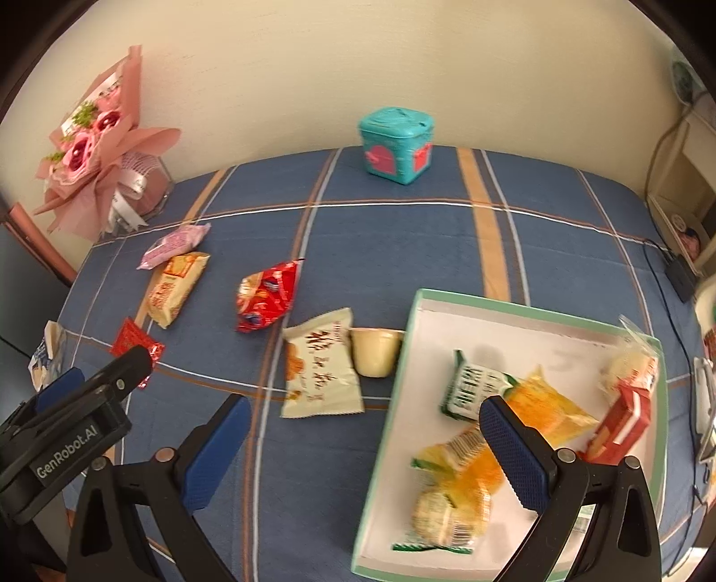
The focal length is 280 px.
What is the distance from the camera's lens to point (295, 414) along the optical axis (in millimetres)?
203

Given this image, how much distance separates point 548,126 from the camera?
0.309 m

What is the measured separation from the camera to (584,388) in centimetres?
18.7

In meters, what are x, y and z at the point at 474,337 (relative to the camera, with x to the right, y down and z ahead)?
(0.096, 0.019, 0.225)

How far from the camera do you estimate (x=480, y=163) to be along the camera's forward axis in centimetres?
34.2

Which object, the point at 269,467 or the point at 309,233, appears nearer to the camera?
the point at 269,467

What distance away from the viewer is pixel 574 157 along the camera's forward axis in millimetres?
334

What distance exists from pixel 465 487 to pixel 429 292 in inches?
5.85

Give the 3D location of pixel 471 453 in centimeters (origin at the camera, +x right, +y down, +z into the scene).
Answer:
(6.0, 7.7, 13.1)

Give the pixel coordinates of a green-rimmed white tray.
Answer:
(410, 349)

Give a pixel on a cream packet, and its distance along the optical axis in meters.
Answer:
(320,363), 0.215 meters

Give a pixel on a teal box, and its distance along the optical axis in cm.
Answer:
[396,143], 27.4 cm

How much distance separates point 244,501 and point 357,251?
0.869 ft

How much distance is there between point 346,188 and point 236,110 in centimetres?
29.1

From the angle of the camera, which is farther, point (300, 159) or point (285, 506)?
point (300, 159)

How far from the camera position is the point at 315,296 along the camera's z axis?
26.3cm

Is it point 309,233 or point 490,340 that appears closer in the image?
point 490,340

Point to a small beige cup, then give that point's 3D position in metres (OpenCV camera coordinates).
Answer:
(375,352), at (0.009, 0.027, 0.204)

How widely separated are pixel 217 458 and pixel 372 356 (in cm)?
14.4

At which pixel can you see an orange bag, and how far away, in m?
(544, 410), 0.125 m

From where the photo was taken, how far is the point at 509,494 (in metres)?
0.161

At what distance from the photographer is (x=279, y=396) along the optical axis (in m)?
0.223
